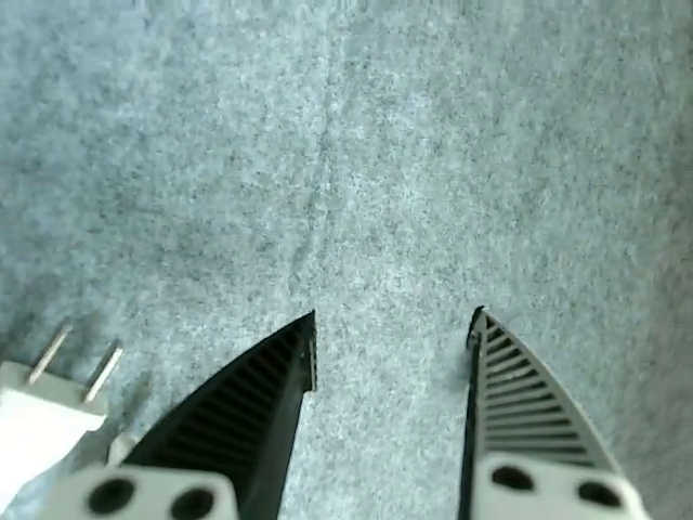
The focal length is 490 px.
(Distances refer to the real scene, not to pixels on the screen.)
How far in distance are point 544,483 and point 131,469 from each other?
0.063 metres

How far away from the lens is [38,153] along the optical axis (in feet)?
0.359

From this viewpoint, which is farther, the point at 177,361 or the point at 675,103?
the point at 675,103

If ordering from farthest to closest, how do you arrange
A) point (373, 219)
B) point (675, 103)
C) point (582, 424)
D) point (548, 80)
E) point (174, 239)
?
point (675, 103)
point (548, 80)
point (373, 219)
point (174, 239)
point (582, 424)

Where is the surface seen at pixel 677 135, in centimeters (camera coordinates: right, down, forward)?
(14.5, -5.5, 21.4)

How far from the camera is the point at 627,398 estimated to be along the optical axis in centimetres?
23.2

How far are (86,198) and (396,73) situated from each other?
0.092 metres

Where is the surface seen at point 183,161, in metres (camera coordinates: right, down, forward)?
(-0.041, -0.025, 0.124)

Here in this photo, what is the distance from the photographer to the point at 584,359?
0.697 ft

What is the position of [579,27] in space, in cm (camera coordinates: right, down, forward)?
(8.4, -8.4, 17.6)

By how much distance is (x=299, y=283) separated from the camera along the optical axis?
0.145m

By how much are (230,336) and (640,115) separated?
0.184m

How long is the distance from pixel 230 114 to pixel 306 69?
0.025 m

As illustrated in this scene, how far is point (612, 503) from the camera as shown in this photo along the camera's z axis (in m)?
0.071

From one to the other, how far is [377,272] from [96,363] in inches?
3.25

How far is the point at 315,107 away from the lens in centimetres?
13.6

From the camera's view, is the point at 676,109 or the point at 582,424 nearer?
the point at 582,424

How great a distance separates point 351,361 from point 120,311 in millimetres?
70

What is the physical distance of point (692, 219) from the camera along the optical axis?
231mm

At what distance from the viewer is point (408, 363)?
168 mm

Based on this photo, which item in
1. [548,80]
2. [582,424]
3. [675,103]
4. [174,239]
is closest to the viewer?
[582,424]

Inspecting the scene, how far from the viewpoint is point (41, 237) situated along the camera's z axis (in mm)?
113

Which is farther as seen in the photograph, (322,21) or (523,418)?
(322,21)
